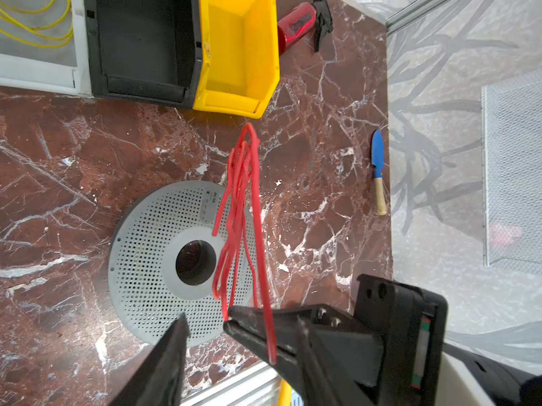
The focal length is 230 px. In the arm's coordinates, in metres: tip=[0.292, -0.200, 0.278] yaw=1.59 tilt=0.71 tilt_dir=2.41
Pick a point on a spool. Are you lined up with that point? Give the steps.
Spool: at (146, 246)
Spot straight below the gripper: (151, 254)
Error right in the picture ≈ -0.006 m
Error up in the picture ≈ 0.009 m
Picture right, in the arm's axes = (cos(yaw), sin(yaw)) = (cos(1.59), sin(1.59)) = (-0.019, 1.000)
Picture up, in the arm's axes = (-sin(yaw), cos(yaw)) = (-1.000, -0.019)
Move = error right × picture right + error up × picture up = -0.006 × (-0.019, 1.000) + 0.009 × (-1.000, -0.019) = (-0.009, -0.006) m
Goal = tip + move = (0.292, -0.200) + (-0.009, -0.006) = (0.283, -0.206) m
Length of the move = √((-0.009)² + (-0.006)²) = 0.011 m
Lined up (within 0.02 m)? 0.011 < 0.02, so yes
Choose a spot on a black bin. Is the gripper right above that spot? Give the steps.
Black bin: at (142, 88)
Spot straight below the gripper: (151, 254)
Error right in the picture ≈ -0.008 m
Error up in the picture ≈ 0.191 m
Picture right, in the arm's axes = (cos(yaw), sin(yaw)) = (cos(1.59), sin(1.59)) = (-0.019, 1.000)
Picture up, in the arm's axes = (-sin(yaw), cos(yaw)) = (-1.000, -0.019)
Move = error right × picture right + error up × picture up = -0.008 × (-0.019, 1.000) + 0.191 × (-1.000, -0.019) = (-0.191, -0.012) m
Goal = tip + move = (0.292, -0.200) + (-0.191, -0.012) = (0.101, -0.212) m
Length of the move = √((-0.191)² + (-0.012)²) = 0.191 m
Lined up (within 0.02 m)? 0.191 ≥ 0.02, so no
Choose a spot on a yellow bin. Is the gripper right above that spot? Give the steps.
Yellow bin: at (234, 102)
Spot straight below the gripper: (151, 254)
Error right in the picture ≈ 0.121 m
Error up in the picture ≈ 0.202 m
Picture right, in the arm's axes = (cos(yaw), sin(yaw)) = (cos(1.59), sin(1.59)) = (-0.019, 1.000)
Picture up, in the arm's axes = (-sin(yaw), cos(yaw)) = (-1.000, -0.019)
Move = error right × picture right + error up × picture up = 0.121 × (-0.019, 1.000) + 0.202 × (-1.000, -0.019) = (-0.204, 0.117) m
Goal = tip + move = (0.292, -0.200) + (-0.204, 0.117) = (0.088, -0.083) m
Length of the move = √((-0.204)² + 0.117²) = 0.235 m
Lined up (within 0.02 m)? 0.235 ≥ 0.02, so no
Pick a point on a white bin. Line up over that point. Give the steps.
White bin: at (5, 67)
Spot straight below the gripper: (151, 254)
Error right in the picture ≈ -0.133 m
Error up in the picture ≈ 0.181 m
Picture right, in the arm's axes = (cos(yaw), sin(yaw)) = (cos(1.59), sin(1.59)) = (-0.019, 1.000)
Picture up, in the arm's axes = (-sin(yaw), cos(yaw)) = (-1.000, -0.019)
Move = error right × picture right + error up × picture up = -0.133 × (-0.019, 1.000) + 0.181 × (-1.000, -0.019) = (-0.178, -0.136) m
Goal = tip + move = (0.292, -0.200) + (-0.178, -0.136) = (0.114, -0.336) m
Length of the move = √((-0.178)² + (-0.136)²) = 0.224 m
Already lined up (within 0.02 m)? 0.224 ≥ 0.02, so no
